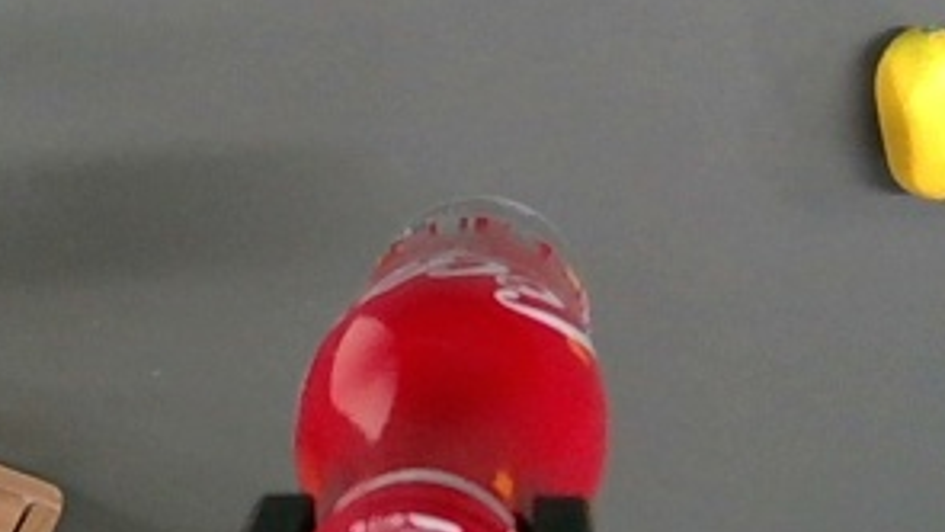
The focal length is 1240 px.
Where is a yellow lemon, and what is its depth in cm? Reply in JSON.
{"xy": [933, 100], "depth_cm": 54.0}
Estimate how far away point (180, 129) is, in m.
0.573
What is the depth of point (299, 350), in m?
0.615
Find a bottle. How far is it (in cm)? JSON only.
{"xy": [450, 405], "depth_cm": 16.9}
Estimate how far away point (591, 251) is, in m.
0.604
